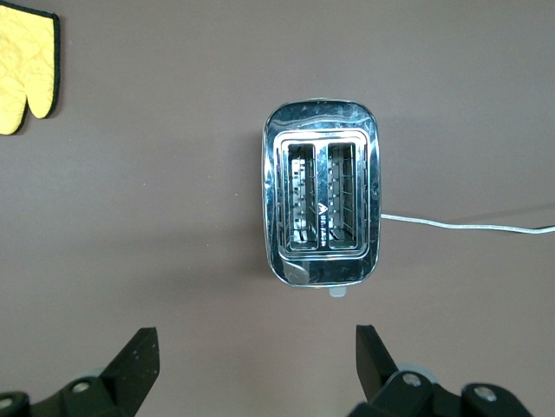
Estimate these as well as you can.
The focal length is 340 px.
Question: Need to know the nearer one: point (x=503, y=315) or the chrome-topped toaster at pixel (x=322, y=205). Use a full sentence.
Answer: Between the chrome-topped toaster at pixel (x=322, y=205) and point (x=503, y=315), the nearer to the camera turns out to be the chrome-topped toaster at pixel (x=322, y=205).

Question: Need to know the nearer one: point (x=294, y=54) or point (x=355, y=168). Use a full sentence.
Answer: Between point (x=355, y=168) and point (x=294, y=54), the nearer to the camera turns out to be point (x=355, y=168).

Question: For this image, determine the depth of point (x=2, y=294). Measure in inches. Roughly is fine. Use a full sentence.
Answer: From the lens, point (x=2, y=294) is about 26 in away.

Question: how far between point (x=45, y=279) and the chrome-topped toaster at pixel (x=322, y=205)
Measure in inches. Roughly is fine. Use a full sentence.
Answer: The distance separating point (x=45, y=279) and the chrome-topped toaster at pixel (x=322, y=205) is roughly 22 in.

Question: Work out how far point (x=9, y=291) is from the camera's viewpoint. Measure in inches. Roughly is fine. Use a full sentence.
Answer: Point (x=9, y=291) appears at a camera distance of 26 in.

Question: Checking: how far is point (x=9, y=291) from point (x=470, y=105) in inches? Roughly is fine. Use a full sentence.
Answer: As the crow flies, point (x=9, y=291) to point (x=470, y=105) is 37 in.

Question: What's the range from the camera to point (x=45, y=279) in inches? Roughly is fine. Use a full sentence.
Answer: The depth of point (x=45, y=279) is 26 in.

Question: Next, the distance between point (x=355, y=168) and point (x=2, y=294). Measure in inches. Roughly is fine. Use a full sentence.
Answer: distance from point (x=355, y=168) to point (x=2, y=294) is roughly 28 in

